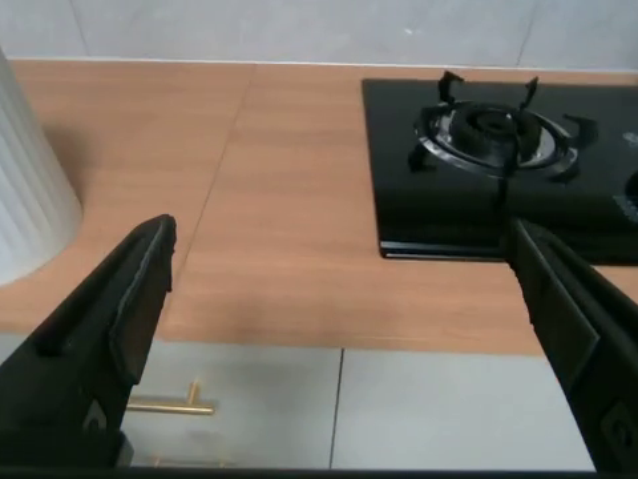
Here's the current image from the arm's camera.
camera to the spot at column 383, row 378 distance pls 46.5 centimeters
between the spot at column 472, row 236 and the spot at column 374, row 79 which is further from camera The spot at column 374, row 79
Estimate how far from the lens the spot at column 468, row 27 is. 78.7 centimeters
What distance is the spot at column 411, row 112 from the camera at? 68.8 centimeters
How far back from the lens is the spot at column 602, row 213? 52.3 centimeters
What depth would a depth sensor at the camera report for the spot at column 313, row 59? 82.7 centimeters
need distance the spot at column 472, row 236 to the spot at column 383, row 378 18.4 centimeters
